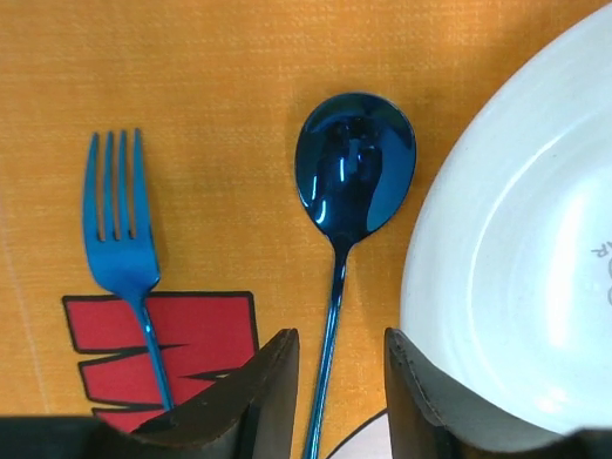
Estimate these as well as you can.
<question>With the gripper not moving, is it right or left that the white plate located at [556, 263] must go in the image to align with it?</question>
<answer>left</answer>
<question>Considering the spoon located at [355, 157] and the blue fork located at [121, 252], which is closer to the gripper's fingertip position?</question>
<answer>spoon</answer>
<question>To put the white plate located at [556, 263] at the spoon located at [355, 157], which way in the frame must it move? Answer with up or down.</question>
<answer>up</answer>
